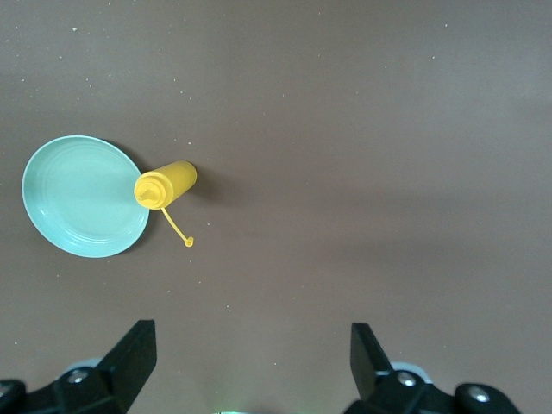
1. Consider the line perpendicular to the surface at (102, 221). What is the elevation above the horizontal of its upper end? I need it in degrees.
87
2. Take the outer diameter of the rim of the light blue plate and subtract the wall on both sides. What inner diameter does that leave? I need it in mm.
182
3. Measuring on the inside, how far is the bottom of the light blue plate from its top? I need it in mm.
19
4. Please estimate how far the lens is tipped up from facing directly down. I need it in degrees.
15
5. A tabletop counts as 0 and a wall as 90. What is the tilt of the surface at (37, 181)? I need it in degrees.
33
